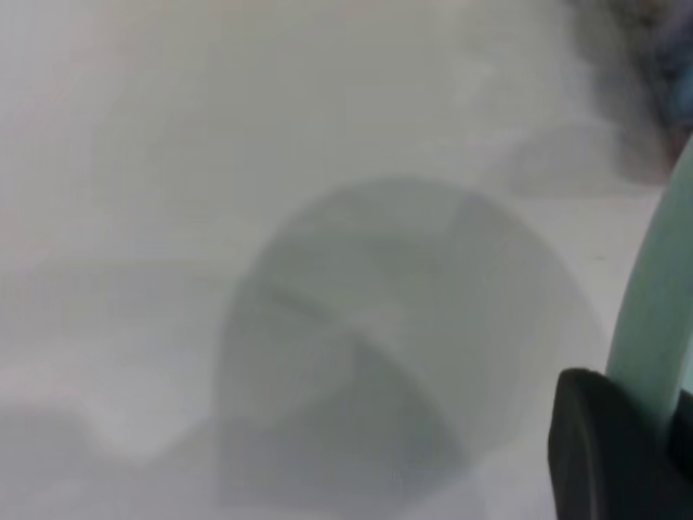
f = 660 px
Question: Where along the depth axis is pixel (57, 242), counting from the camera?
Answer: roughly 0.197 meters

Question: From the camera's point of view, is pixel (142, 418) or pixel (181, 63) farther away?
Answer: pixel (181, 63)

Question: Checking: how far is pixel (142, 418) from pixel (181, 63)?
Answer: roughly 0.123 meters

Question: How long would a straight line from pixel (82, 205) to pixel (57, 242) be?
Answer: roughly 0.013 meters

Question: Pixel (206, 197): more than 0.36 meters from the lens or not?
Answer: no

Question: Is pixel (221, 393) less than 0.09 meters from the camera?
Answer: no

